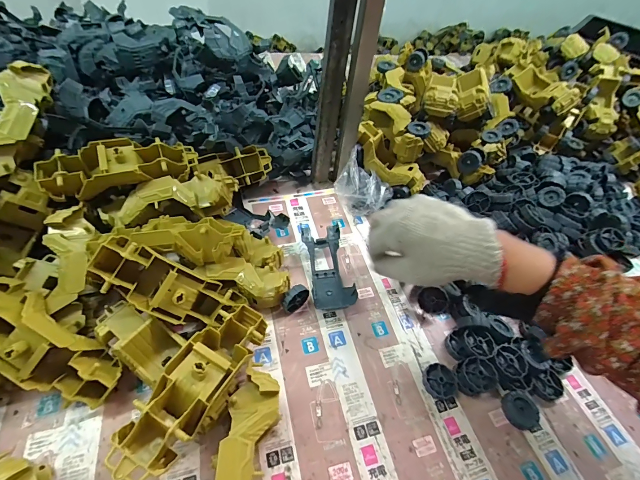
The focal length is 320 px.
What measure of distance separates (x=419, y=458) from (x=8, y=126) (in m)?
0.584

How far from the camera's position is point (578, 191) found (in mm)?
533

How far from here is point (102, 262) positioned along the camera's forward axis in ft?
1.123

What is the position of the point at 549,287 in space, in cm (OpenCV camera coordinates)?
(20.4, 4.2, 28.2)

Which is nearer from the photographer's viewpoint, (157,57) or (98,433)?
(98,433)

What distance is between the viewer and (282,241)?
50.6 centimetres

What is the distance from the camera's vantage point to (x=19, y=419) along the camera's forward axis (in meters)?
0.332

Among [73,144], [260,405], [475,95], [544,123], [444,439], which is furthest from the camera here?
[544,123]

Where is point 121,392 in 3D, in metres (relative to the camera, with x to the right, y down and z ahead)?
(-0.220, 0.169, 0.352)

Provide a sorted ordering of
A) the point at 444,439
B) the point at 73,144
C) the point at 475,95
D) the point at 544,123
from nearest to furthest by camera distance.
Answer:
the point at 444,439
the point at 73,144
the point at 475,95
the point at 544,123

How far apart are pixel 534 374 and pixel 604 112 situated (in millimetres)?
578

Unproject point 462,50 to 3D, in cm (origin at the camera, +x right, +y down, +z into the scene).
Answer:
(78.8, -104.5, 174.9)

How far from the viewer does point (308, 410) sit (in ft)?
1.165

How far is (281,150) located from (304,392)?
1.186 feet

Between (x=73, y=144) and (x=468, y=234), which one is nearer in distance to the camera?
(x=468, y=234)

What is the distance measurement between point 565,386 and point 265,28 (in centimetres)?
204.6

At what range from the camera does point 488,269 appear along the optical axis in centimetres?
30.0

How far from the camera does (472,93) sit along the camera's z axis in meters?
0.565

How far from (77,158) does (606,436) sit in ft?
2.357

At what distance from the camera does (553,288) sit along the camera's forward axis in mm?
281

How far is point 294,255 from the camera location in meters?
0.488

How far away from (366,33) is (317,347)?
0.402 meters

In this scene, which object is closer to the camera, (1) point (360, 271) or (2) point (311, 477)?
(2) point (311, 477)
